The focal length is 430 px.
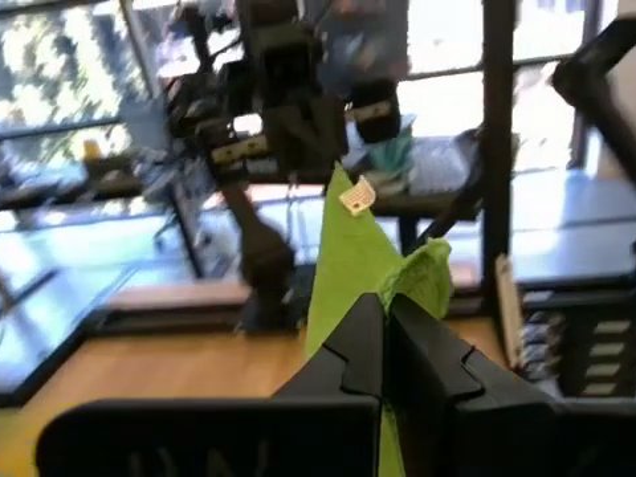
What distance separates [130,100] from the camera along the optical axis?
11.283ft

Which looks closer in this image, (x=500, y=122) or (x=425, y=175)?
(x=500, y=122)

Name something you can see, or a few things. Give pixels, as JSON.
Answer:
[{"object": "small white tag", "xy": [354, 199]}]

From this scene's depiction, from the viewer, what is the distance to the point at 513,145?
517 millimetres

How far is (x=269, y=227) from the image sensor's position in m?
0.688

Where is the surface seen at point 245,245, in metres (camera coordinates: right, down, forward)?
(-0.111, 0.011, 0.677)

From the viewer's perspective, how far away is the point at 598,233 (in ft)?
7.938

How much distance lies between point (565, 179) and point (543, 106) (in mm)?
584

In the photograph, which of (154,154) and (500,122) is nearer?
(500,122)

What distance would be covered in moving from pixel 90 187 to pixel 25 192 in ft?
1.214

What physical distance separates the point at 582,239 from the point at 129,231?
3374 millimetres

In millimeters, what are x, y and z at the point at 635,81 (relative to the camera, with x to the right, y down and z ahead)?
(1995, -989, 2549)

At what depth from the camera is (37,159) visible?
372.8 cm

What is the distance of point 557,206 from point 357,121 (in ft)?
9.439

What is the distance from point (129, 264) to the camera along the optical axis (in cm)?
312.0

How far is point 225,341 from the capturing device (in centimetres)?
73.9

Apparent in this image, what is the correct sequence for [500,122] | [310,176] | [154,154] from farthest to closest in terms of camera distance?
[154,154], [500,122], [310,176]

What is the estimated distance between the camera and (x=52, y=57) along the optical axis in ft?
11.163
